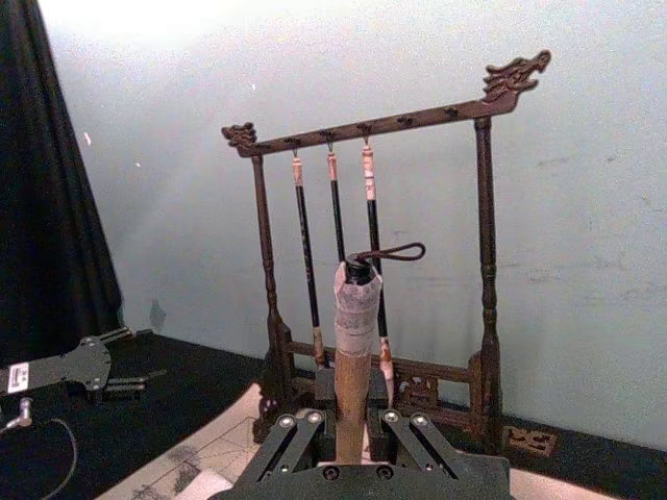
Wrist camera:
Estimate the distance from the camera to the surface at x=199, y=245.
76.9 cm
the surface at x=390, y=323 vs the surface at x=619, y=208, which is further away
the surface at x=390, y=323
How much distance lies between the surface at x=199, y=245 and the surface at x=401, y=377, point to point?
49.4 cm
Next: the surface at x=563, y=474 or the surface at x=540, y=321, which is closer to the camera?
the surface at x=563, y=474
Give me the range from the camera to the surface at x=401, y=377.
41.8 cm
